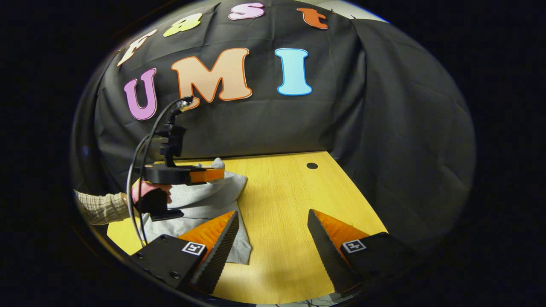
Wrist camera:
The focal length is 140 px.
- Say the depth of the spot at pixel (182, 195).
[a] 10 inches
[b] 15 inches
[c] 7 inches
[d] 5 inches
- b
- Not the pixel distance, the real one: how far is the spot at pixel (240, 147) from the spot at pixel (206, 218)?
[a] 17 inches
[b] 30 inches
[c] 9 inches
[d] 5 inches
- a
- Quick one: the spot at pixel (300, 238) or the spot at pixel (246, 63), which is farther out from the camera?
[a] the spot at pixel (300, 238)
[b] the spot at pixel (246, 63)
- b
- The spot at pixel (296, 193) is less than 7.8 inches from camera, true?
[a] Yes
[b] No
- b
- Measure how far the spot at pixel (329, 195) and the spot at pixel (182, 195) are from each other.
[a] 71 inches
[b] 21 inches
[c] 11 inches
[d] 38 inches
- b
